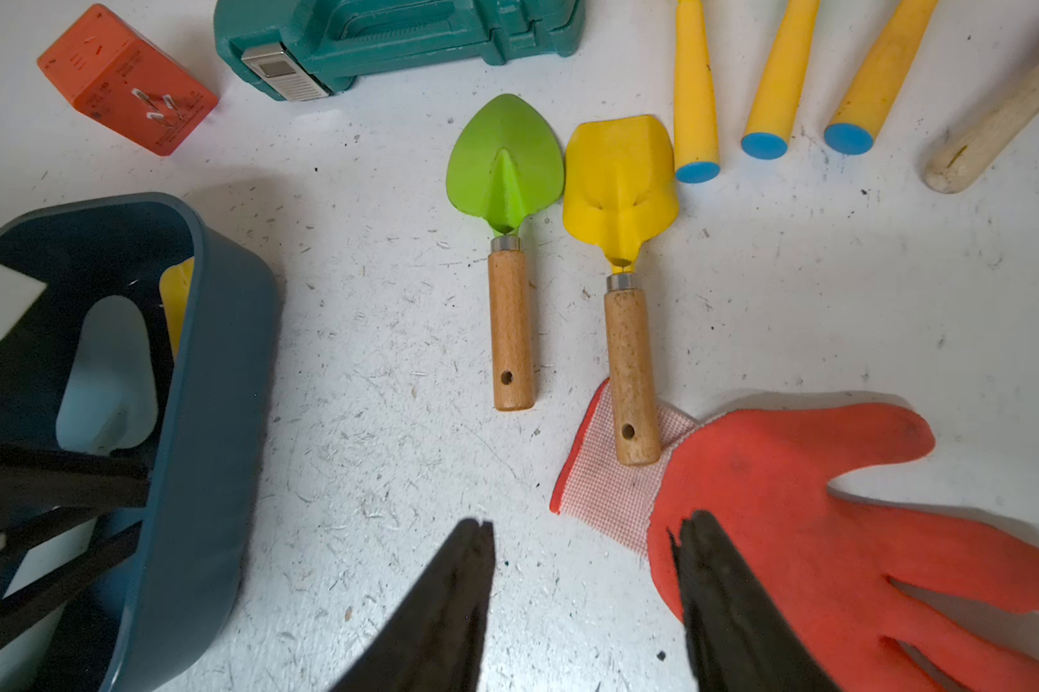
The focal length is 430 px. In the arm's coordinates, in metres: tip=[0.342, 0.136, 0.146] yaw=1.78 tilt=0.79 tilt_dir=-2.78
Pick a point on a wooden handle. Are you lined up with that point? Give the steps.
Wooden handle: pixel (637, 430)
Going straight down, the gripper lands at: (616, 492)
Error right in the picture ≈ 0.012 m
Error up in the picture ≈ 0.027 m
Picture right, in the arm's axes = (cos(yaw), sin(yaw)) = (cos(1.78), sin(1.78)) = (-0.208, 0.978)
Picture up, in the arm's axes = (-sin(yaw), cos(yaw)) = (-0.978, -0.208)
Move = error right × picture right + error up × picture up = 0.012 × (-0.208, 0.978) + 0.027 × (-0.978, -0.208) = (-0.029, 0.006) m
Target = tip + move = (0.342, 0.136) + (-0.029, 0.006) = (0.313, 0.142) m
Length of the move = √((-0.029)² + 0.006²) = 0.030 m
Lined up (within 0.02 m)? 0.030 ≥ 0.02, so no
